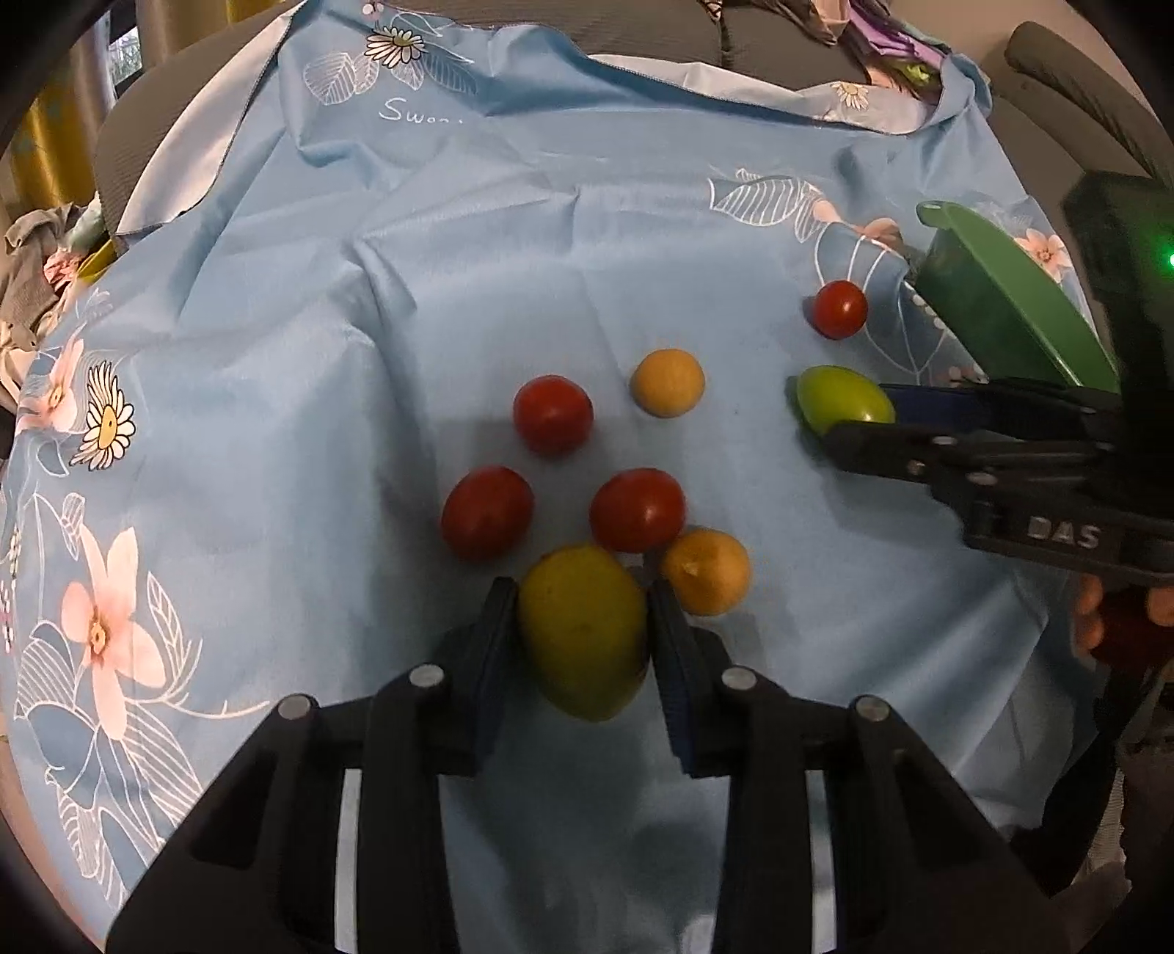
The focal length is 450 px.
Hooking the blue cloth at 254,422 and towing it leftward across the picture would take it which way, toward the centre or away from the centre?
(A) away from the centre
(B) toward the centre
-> (A) away from the centre
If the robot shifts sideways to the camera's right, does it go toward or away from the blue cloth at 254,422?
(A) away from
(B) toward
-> (A) away from
